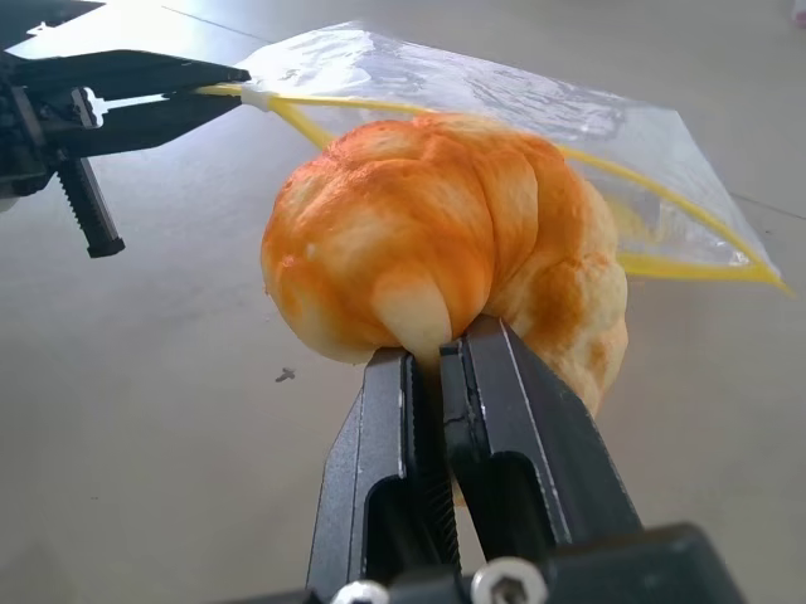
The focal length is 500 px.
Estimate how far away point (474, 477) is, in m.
0.06
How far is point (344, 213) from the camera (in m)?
0.08
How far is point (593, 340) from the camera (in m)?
0.10
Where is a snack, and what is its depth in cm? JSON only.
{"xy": [435, 247], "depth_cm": 8.1}
